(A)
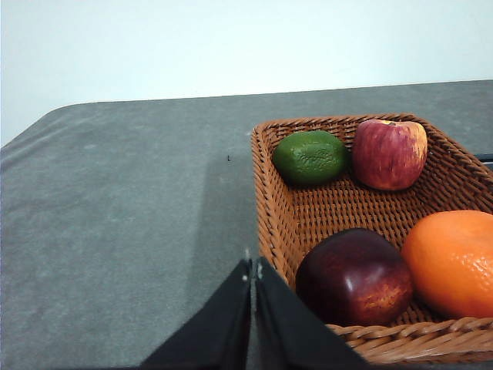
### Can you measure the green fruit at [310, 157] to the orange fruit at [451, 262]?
Approx. 17.4 cm.

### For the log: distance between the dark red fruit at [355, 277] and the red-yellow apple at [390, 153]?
Approx. 17.1 cm.

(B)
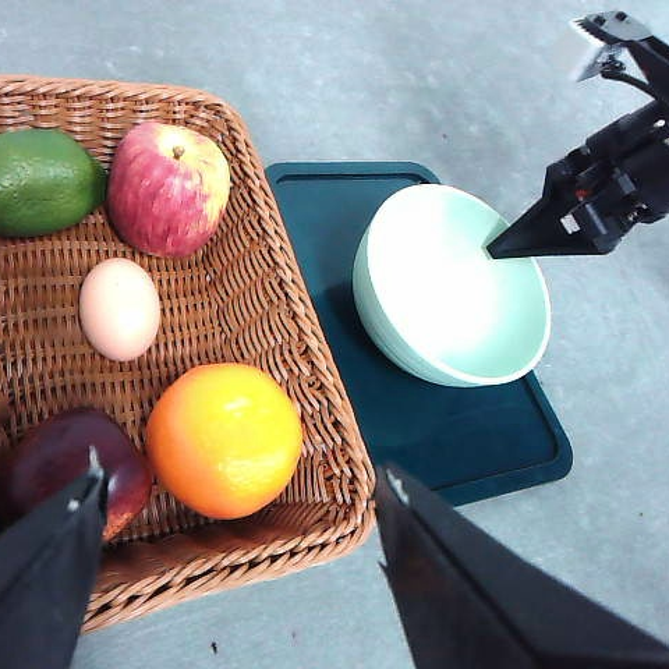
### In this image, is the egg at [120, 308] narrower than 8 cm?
Yes.

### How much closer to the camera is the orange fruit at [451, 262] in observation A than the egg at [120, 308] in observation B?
12.8 cm.

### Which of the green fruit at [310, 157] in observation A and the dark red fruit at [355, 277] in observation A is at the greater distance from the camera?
The green fruit.

